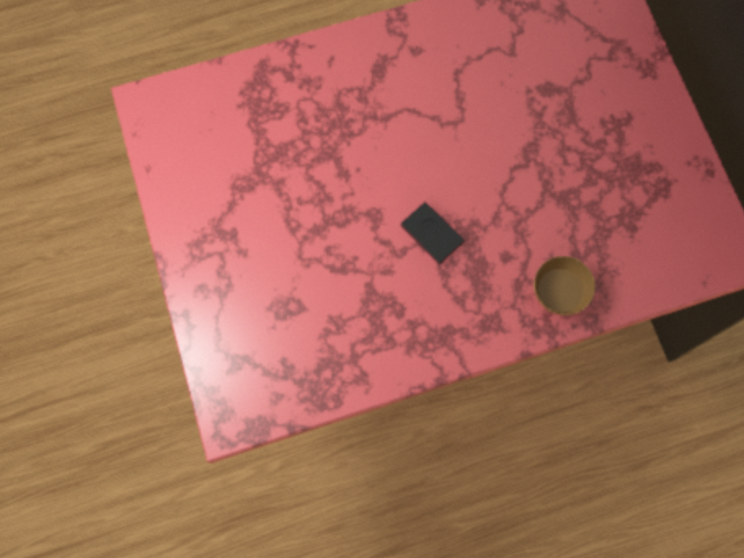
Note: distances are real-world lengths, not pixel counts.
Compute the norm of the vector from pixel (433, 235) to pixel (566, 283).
0.196 m
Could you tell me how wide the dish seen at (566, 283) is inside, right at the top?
0.080 m
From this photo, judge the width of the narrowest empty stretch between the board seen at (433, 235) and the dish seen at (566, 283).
0.109 m
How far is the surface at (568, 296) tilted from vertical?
90 deg
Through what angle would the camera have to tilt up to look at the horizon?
74 deg
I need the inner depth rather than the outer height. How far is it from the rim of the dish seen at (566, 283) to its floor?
0.028 m
